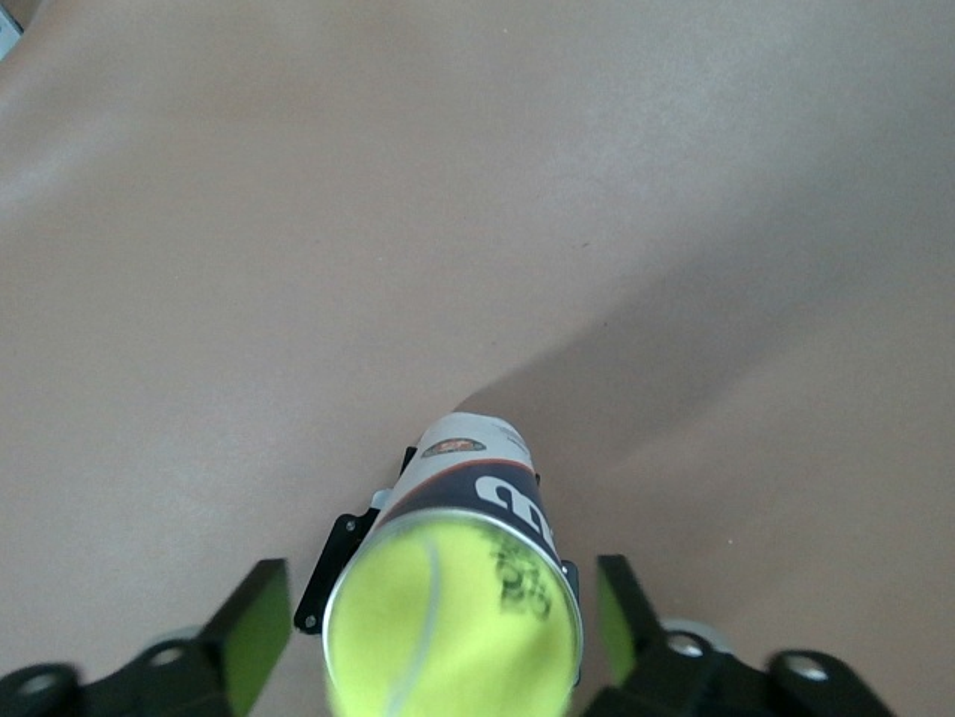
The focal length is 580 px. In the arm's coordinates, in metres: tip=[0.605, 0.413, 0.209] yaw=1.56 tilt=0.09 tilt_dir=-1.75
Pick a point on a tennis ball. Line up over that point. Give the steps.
Tennis ball: at (452, 628)
Going straight down, the gripper lands at: (442, 571)
Error right in the picture ~ 0.004 m
Error up in the picture ~ -0.008 m
Picture right, in the arm's axes = (cos(yaw), sin(yaw)) = (cos(1.56), sin(1.56)) = (0.011, 1.000)
Picture up, in the arm's axes = (-sin(yaw), cos(yaw)) = (-1.000, 0.011)
Move = error right * picture right + error up * picture up = 0.004 * (0.011, 1.000) + (-0.008) * (-1.000, 0.011) = (0.008, 0.004) m
Target = tip + move = (0.605, 0.413) + (0.008, 0.004) = (0.613, 0.417) m
Distance to move = sqrt(0.008**2 + 0.004**2) = 0.009 m
Lined up already (within 0.02 m)? 0.009 < 0.02, so yes
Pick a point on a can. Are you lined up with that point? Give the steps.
Can: at (481, 501)
Going straight down, the gripper lands at: (442, 571)
Error right in the picture ~ 0.008 m
Error up in the picture ~ 0.010 m
Picture right, in the arm's axes = (cos(yaw), sin(yaw)) = (cos(1.56), sin(1.56)) = (0.011, 1.000)
Picture up, in the arm's axes = (-sin(yaw), cos(yaw)) = (-1.000, 0.011)
Move = error right * picture right + error up * picture up = 0.008 * (0.011, 1.000) + 0.010 * (-1.000, 0.011) = (-0.010, 0.008) m
Target = tip + move = (0.605, 0.413) + (-0.010, 0.008) = (0.595, 0.421) m
Distance to move = sqrt((-0.010)**2 + 0.008**2) = 0.013 m
Lined up (within 0.02 m)? 0.013 < 0.02, so yes
